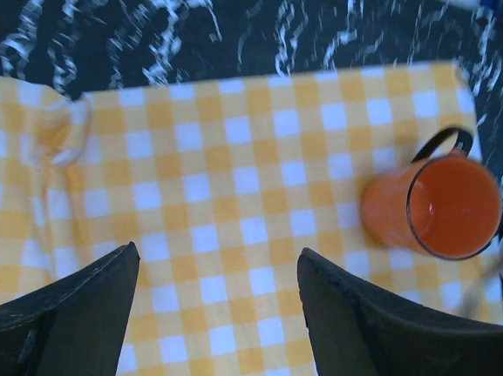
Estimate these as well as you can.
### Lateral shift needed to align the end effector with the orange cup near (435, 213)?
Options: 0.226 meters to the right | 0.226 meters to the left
0.226 meters to the right

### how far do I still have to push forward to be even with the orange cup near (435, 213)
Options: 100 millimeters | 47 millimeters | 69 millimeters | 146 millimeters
146 millimeters

